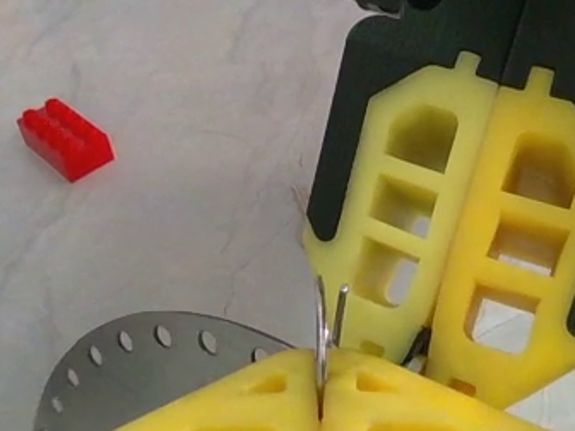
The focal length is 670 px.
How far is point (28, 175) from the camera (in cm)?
42.0
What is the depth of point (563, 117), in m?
0.098
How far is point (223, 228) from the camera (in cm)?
37.2
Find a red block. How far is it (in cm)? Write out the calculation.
Position in the image: (57, 132)
Edges: (46, 161), (83, 118)
Span in pixels = √((83 − 46)² + (161 − 118)²) = 57 px
Actual span ≈ 3.5 cm
Depth = focal length × actual span / span in pixels = 670 × 3.5 / 57 = 41.1 cm
